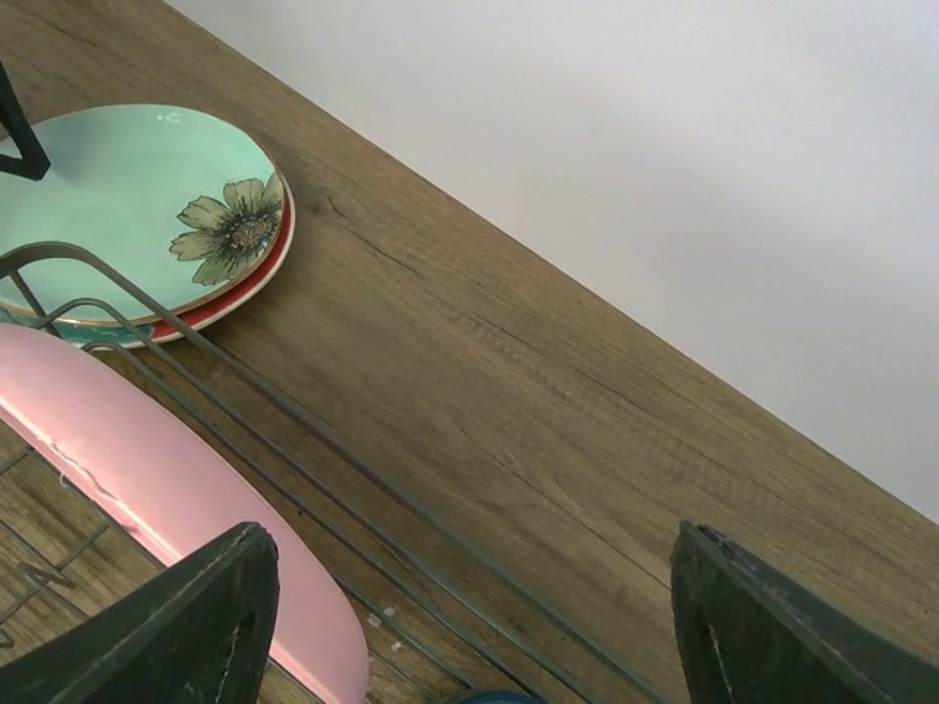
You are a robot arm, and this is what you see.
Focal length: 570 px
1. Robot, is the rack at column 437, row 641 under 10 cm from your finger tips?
nope
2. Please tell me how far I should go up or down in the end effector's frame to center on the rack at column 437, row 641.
20.1 cm down
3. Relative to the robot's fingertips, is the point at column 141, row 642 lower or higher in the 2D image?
lower
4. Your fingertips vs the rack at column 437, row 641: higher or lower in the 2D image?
higher
